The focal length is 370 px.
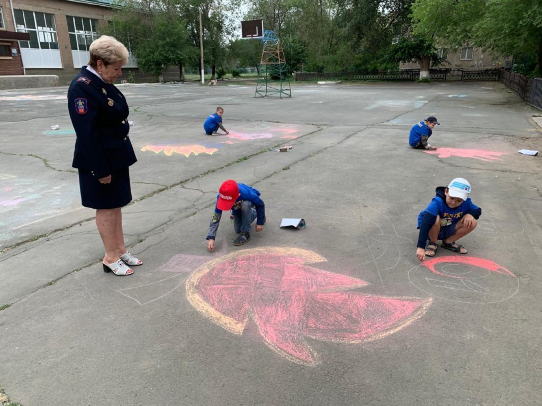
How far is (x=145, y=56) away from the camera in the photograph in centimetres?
4241

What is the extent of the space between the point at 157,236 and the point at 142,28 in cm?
4636

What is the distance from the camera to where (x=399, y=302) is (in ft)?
9.46

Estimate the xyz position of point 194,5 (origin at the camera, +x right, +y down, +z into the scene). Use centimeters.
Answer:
(-896, -2319, 4381)

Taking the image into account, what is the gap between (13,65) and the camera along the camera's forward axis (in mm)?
36281

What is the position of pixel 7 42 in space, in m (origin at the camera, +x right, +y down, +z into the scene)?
(-25.14, -15.31, 35.50)

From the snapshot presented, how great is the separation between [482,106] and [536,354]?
1660 cm

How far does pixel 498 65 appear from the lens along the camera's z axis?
140ft

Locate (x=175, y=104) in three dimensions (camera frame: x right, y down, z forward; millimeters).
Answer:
(-4633, -4811, 18125)

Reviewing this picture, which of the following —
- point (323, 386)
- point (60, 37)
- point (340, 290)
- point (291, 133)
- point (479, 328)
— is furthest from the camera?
point (60, 37)

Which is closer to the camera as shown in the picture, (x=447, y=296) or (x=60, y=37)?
(x=447, y=296)

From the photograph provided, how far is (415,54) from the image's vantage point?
118 ft

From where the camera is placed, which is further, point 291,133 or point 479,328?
point 291,133

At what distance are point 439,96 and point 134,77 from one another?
3844 centimetres

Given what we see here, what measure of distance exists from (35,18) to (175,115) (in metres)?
35.8

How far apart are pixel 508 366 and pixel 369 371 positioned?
838 millimetres

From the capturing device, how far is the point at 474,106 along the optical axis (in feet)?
53.3

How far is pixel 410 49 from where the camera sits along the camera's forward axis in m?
35.5

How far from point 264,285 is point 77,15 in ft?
162

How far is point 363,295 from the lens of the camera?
298 centimetres

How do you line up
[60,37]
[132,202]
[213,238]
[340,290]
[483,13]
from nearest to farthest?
[340,290], [213,238], [132,202], [483,13], [60,37]

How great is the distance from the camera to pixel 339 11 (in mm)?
39844

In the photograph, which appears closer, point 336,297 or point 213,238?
point 336,297
